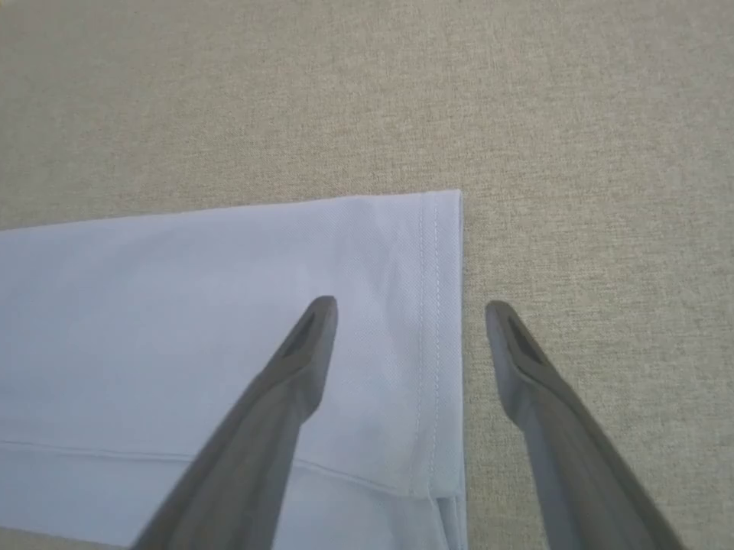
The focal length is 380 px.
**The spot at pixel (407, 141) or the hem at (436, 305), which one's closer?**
The hem at (436, 305) is closer to the camera.

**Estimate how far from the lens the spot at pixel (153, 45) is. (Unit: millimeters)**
Approximately 248 millimeters.

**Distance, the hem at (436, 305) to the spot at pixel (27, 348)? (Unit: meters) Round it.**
The distance is about 0.21 meters.

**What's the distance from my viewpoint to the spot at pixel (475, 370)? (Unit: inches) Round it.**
It's 6 inches away.

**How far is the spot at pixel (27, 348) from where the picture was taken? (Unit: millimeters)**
The camera is 199 millimeters from the spot at pixel (27, 348).

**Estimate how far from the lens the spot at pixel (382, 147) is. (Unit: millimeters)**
The camera is 182 millimeters from the spot at pixel (382, 147).

